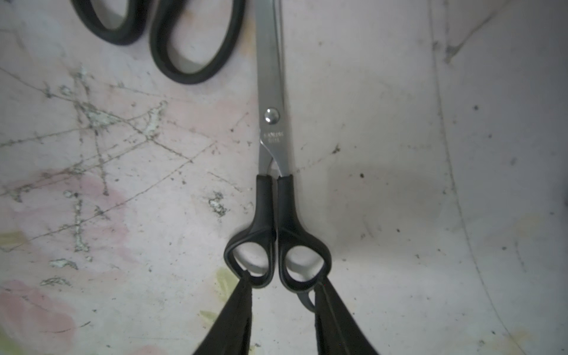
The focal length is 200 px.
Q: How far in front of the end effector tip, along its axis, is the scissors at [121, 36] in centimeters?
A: approx. 2.4 centimetres
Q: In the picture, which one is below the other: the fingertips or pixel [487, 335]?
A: pixel [487, 335]
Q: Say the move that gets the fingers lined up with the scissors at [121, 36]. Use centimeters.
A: left: 6.0 centimetres; up: 9.7 centimetres
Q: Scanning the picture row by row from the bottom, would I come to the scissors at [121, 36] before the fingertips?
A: no
